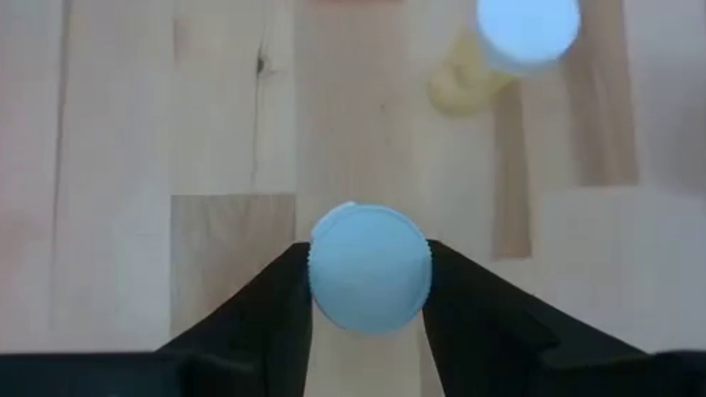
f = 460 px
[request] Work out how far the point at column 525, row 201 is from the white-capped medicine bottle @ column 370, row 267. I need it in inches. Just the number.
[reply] 3.9
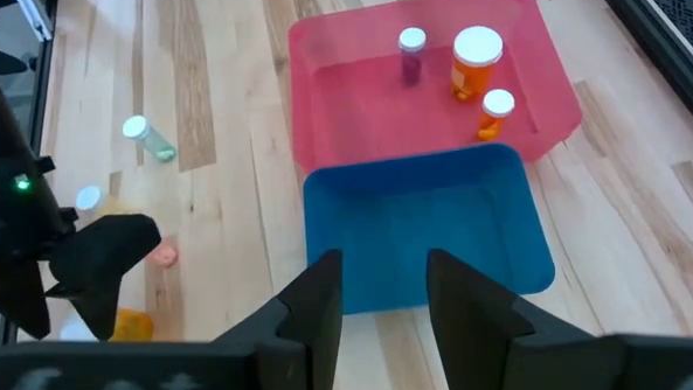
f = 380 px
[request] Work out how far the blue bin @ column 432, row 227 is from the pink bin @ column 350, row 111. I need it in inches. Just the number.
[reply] 6.8
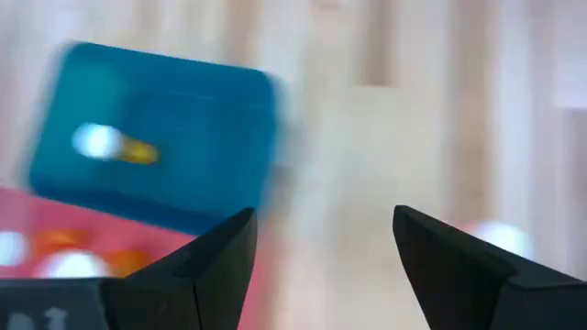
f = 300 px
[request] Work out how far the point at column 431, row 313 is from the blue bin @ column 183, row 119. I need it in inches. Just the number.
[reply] 10.6
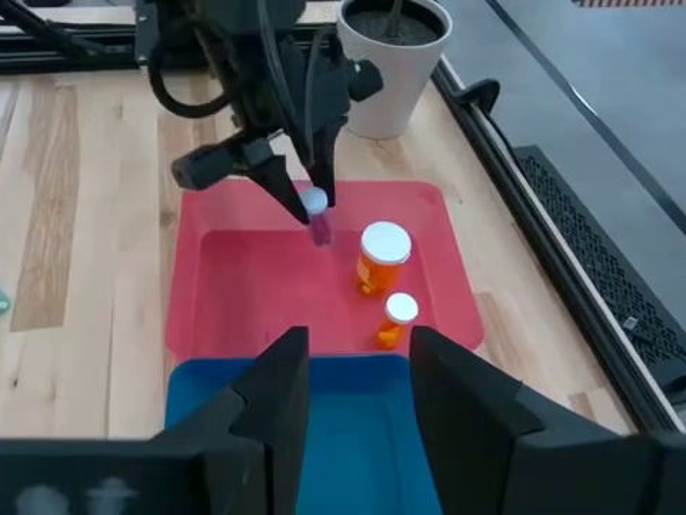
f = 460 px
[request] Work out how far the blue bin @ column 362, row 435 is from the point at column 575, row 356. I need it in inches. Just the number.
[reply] 9.0
